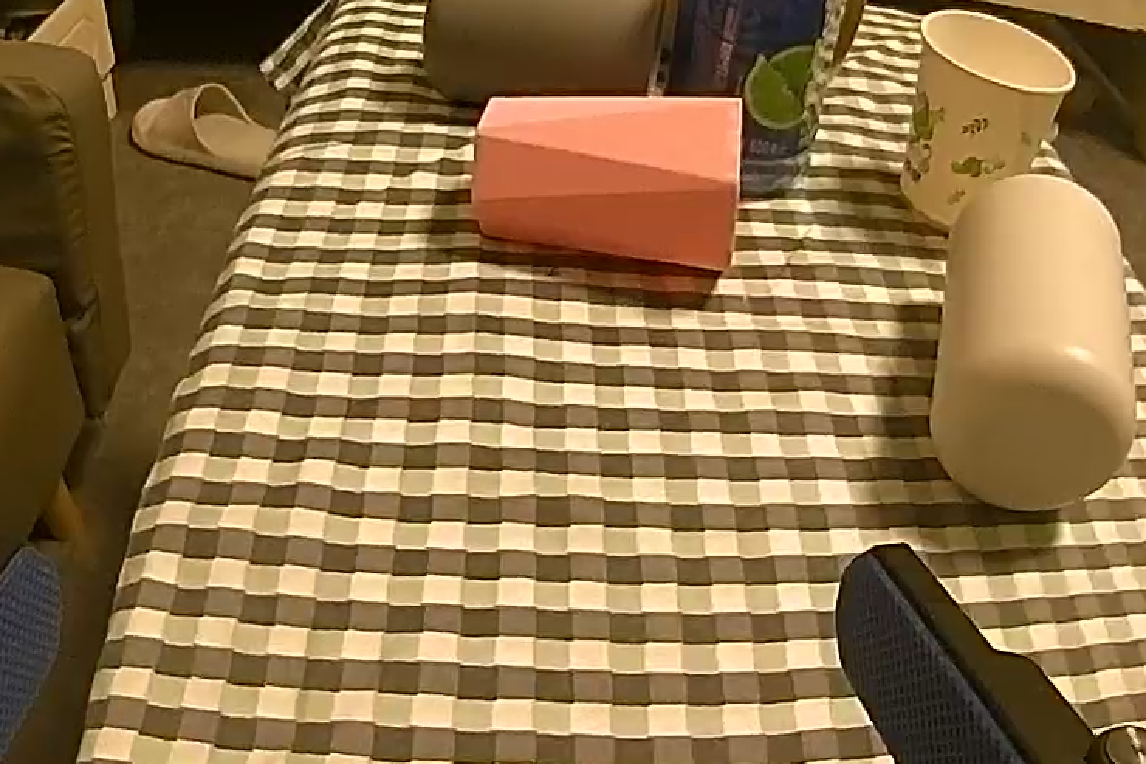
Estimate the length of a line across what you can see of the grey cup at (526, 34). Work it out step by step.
Physical span ≈ 10.2 cm
Endpoints: (424, 25), (656, 46)
Span in the image = √((656 − 424)² + (46 − 25)²) = 233 px
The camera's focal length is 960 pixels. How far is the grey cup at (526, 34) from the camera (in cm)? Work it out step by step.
Distance = focal length × physical span ÷ span in the image = 960 × 10.2 ÷ 233 = 42.0 cm
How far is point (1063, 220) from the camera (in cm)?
27.5
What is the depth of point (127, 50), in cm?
154.0
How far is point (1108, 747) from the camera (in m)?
0.063
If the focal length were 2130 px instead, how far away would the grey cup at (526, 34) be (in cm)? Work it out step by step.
Distance = focal length × physical span ÷ span in the image = 2130 × 10.2 ÷ 233 = 93.2 cm
